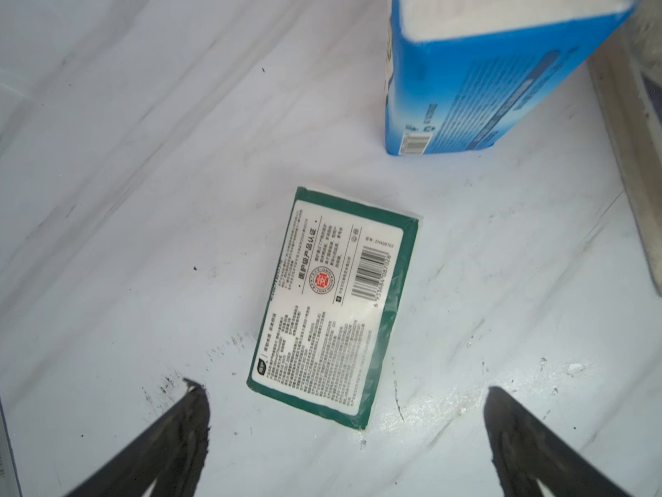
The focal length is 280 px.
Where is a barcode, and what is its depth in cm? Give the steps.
Position in the image: (371, 273)
Edges: (363, 298), (377, 250)
Size in the image = sqrt((377 - 363)^2 + (298 - 250)^2) = 50 px
Physical size ≈ 3.1 cm
Depth = focal length * physical size / size in the image = 280 * 3.1 / 50 = 17.4 cm
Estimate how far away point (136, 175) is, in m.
0.266
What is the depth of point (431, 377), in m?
0.235
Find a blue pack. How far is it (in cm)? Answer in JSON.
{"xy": [472, 88], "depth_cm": 13.8}
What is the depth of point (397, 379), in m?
0.238
